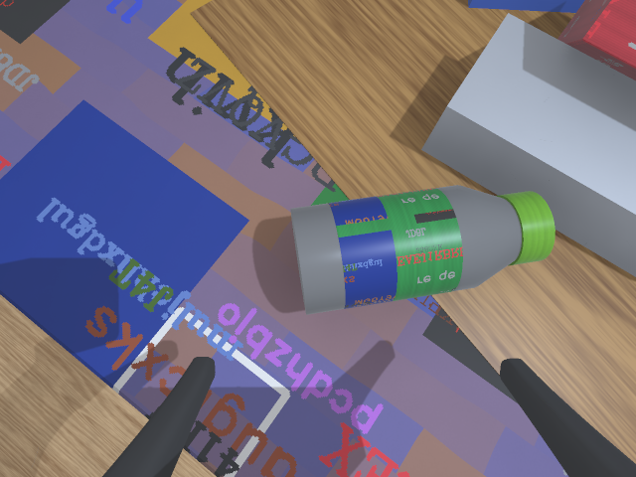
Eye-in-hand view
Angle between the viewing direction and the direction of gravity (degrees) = 15
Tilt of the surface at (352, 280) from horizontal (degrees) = 39
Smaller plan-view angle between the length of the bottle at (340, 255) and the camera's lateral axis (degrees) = 9
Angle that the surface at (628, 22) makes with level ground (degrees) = 44
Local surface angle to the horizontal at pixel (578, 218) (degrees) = 90
